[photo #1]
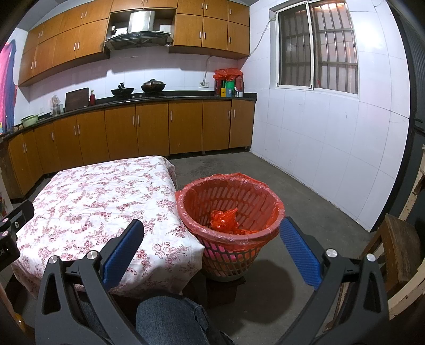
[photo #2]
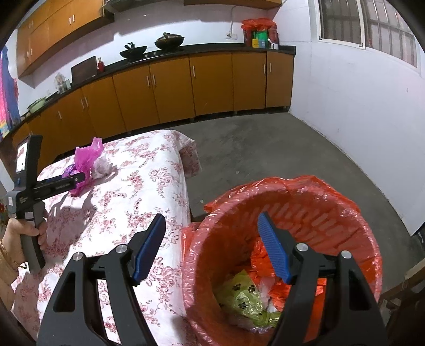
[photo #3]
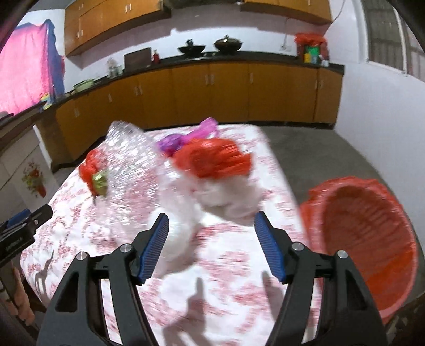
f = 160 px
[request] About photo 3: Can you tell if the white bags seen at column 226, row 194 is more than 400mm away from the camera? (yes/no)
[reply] no
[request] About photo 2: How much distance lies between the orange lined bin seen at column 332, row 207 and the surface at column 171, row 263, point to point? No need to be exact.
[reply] About 251mm, straight-line.
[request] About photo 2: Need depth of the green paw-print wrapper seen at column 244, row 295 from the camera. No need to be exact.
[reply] Somewhere near 232mm.
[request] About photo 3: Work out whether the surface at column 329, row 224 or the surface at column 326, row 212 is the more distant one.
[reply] The surface at column 329, row 224, it's more distant.
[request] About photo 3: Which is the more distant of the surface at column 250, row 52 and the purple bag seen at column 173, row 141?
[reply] The surface at column 250, row 52 lies farther out.
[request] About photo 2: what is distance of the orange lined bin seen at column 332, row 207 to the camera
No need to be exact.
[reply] Its depth is about 210mm.
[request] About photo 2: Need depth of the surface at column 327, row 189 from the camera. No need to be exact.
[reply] 218mm from the camera.
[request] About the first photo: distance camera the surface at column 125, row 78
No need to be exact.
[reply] That's 1760mm.
